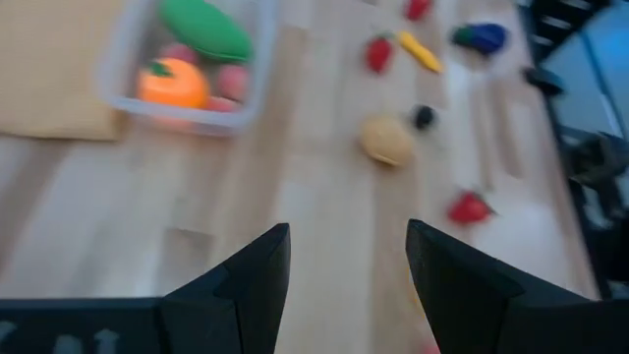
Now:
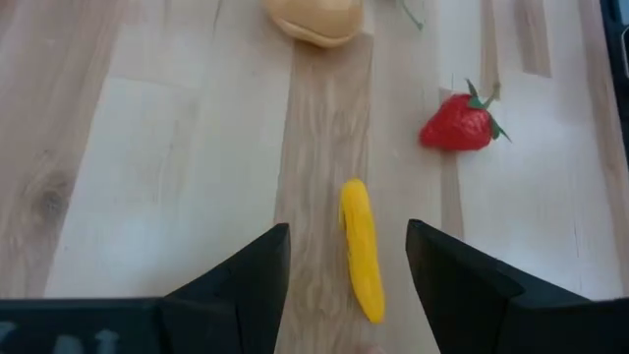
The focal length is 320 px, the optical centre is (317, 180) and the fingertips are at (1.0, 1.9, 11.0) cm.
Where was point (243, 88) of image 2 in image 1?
[350, 189]
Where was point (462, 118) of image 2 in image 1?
[468, 202]
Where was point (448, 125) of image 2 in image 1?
[461, 206]
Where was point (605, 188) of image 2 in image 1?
[565, 247]
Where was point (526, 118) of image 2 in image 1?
[509, 202]
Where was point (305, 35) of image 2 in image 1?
[383, 159]
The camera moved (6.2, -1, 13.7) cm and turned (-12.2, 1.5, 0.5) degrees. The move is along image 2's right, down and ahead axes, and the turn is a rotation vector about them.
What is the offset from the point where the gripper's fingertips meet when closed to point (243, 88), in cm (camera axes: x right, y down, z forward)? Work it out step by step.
Same point in image 1: (350, 189)
Lens distortion: small
Corrected for the turn = (350, 189) rotated by (12.2, -1.5, -0.5) degrees = (342, 120)
Shift in x = 342 - 243 = 99 px
Pixels from centre = 342 - 317 = 25 px
Depth = (focal length * move right - pixels from centre * move ahead) / shift = (320 * 6.2 - 25 * 13.7) / 99 = (1984 - 342.5) / 99 = 1641.5 / 99 = 16.6 cm
Right of the camera = (x - centre x) * depth / focal length = (243 - 317) * 16.6 / 320 = -3.8 cm
Down from the camera = (y - centre y) * depth / focal length = (88 - 180) * 16.6 / 320 = -4.8 cm
From the fingertips = (right, down, depth) - fingertips = (-3.8, -4.8, 16.6) - (1.0, 1.9, 11.0) = (-4.8, -6.7, 5.6) cm
Between the fingers? no
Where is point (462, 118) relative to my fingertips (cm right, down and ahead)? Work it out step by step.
Same point in image 1: (468, 202)
Lens distortion: small, but the shift is too small to rely on once the turn is undone
Depth by eye ≈ 16.0 cm
Right of the camera = (x - centre x) * depth / focal length = (462 - 317) * 16.0 / 320 = 7.2 cm
Down from the camera = (y - centre y) * depth / focal length = (118 - 180) * 16.0 / 320 = -3.1 cm
From the fingertips = (right, down, depth) - fingertips = (7.2, -3.1, 16.0) - (1.0, 1.9, 11.0) = (6.2, -5.0, 5.0) cm
Between the fingers? no
